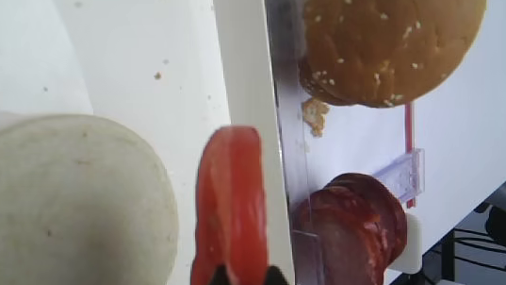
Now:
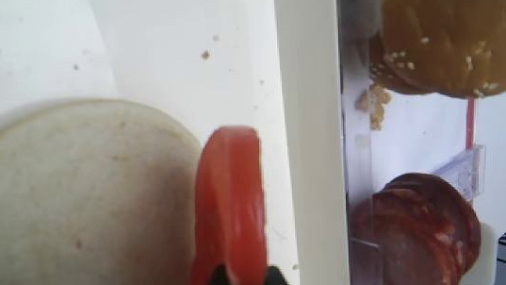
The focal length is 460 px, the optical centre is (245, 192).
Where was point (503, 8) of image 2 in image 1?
[399, 35]
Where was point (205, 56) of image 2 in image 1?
[158, 77]
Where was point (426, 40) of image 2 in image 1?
[341, 60]
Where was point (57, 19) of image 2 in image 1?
[28, 50]
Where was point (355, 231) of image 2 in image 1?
[298, 224]
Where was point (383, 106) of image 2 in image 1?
[323, 115]
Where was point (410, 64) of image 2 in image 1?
[331, 81]
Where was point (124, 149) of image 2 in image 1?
[86, 155]
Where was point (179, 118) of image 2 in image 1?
[135, 129]
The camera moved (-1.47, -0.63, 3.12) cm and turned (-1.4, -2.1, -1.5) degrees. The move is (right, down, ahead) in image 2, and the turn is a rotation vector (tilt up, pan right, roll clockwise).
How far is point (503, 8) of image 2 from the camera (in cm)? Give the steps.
Same point in image 1: (399, 35)
Lens distortion: small
Corrected for the turn = (399, 35) rotated by (1.4, 2.1, 1.5) degrees = (424, 25)
Parallax in x = 424 − 503 = -79 px
Pixels from centre = 424 − 245 = 179 px
Depth = (focal length × move right − pixels from centre × move ahead) / parallax = (460 × (-1.47) − 179 × 3.12) / (-79) = (-676.2 − 558.48) / (-79) = -1234.68 / (-79) = 15.6 cm
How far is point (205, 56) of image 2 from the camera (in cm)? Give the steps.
Same point in image 1: (158, 77)
Lens distortion: small
Corrected for the turn = (158, 77) rotated by (1.4, 2.1, 1.5) degrees = (178, 64)
Parallax in x = 178 − 205 = -27 px
Pixels from centre = 178 − 245 = -67 px
Depth = (focal length × move right − pixels from centre × move ahead) / parallax = (460 × (-1.47) − (-67) × 3.12) / (-27) = (-676.2 − (-209.04)) / (-27) = -467.16 / (-27) = 17.3 cm
